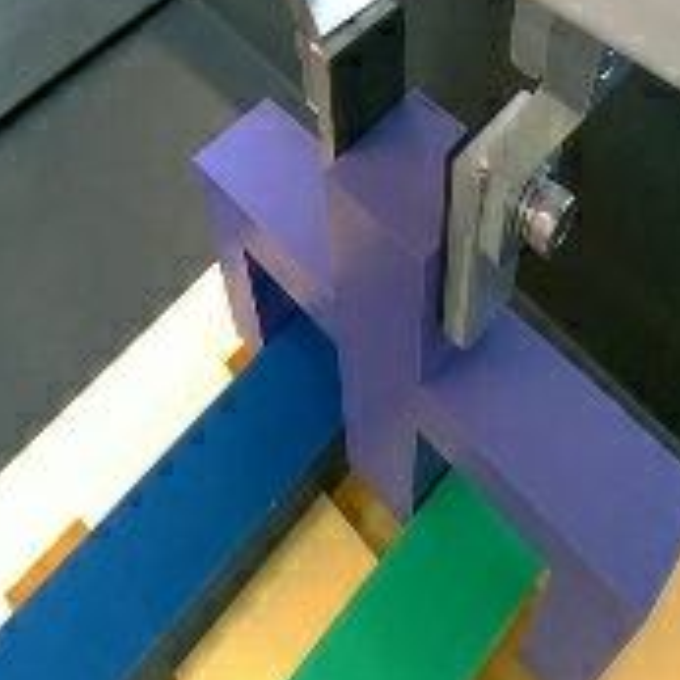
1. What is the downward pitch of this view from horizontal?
54°
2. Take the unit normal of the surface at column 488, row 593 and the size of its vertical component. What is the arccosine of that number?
9°
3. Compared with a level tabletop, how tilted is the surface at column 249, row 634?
1°
